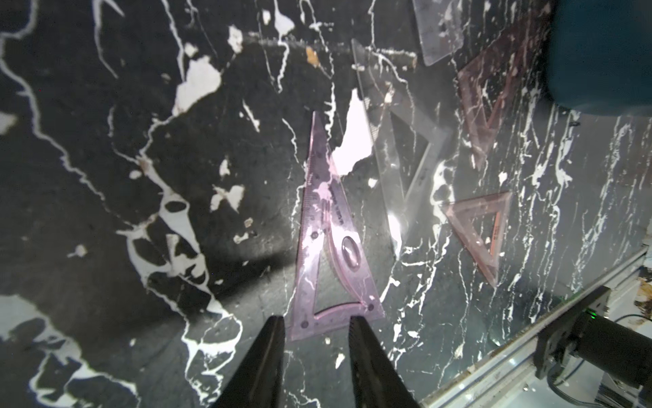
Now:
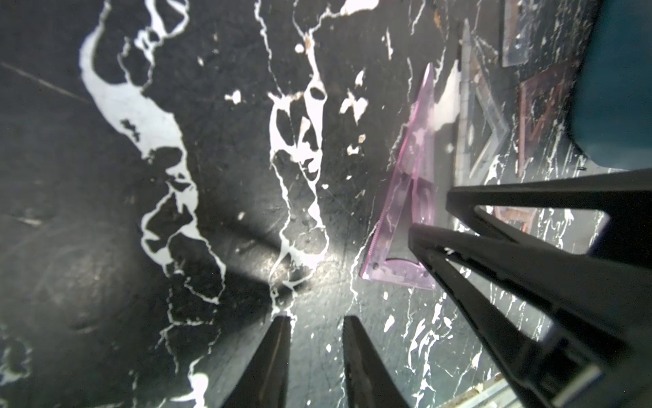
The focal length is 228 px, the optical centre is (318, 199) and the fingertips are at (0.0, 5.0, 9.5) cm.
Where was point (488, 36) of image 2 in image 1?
[395, 42]
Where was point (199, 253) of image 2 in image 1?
[101, 385]
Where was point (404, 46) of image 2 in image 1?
[273, 109]
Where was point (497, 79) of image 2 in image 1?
[422, 83]
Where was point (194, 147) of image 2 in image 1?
[56, 308]
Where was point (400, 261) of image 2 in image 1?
[334, 309]
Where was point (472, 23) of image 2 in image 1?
[367, 38]
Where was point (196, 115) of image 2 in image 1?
[42, 284]
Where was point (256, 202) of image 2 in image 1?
[144, 325]
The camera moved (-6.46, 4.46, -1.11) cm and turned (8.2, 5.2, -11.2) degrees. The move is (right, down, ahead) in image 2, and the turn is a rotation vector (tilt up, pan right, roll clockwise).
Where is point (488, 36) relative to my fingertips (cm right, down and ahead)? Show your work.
Match in image 1: (395, 42)
Lens distortion: small
With the camera's turn undone = (395, 42) rotated by (-8.2, -5.2, 11.2) degrees = (391, 103)
Disparity in x = 391 − 488 = -97 px
Pixels from centre = 391 − 318 = 73 px
Depth = (focal length × move right − pixels from centre × move ahead) / disparity = (228 × (-6.46) − 73 × (-1.11)) / (-97) = (-1472.88 − (-81.03)) / (-97) = -1391.85 / (-97) = 14.3 cm
Right of the camera ≈ 10.7 cm
Down from the camera ≈ -9.6 cm
Offset = (right, down, depth) − fingertips = (10.7, -9.6, 14.3) − (0.0, 5.0, 9.5) = (10.7, -14.6, 4.8) cm
Between the fingers? no
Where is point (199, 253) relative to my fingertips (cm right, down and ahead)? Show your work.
Match in image 1: (101, 385)
Lens distortion: small
With the camera's turn undone = (101, 385) rotated by (-8.2, -5.2, 11.2) degrees = (-24, 411)
Disparity in x = -24 − 199 = -223 px
Pixels from centre = -24 − 318 = -342 px
Depth = (focal length × move right − pixels from centre × move ahead) / disparity = (228 × (-6.46) − (-342) × (-1.11)) / (-223) = (-1472.88 − 379.62) / (-223) = -1852.5 / (-223) = 8.3 cm
Right of the camera ≈ -4.3 cm
Down from the camera ≈ 1.8 cm
Offset = (right, down, depth) − fingertips = (-4.3, 1.8, 8.3) − (0.0, 5.0, 9.5) = (-4.3, -3.2, -1.2) cm
Between the fingers? no
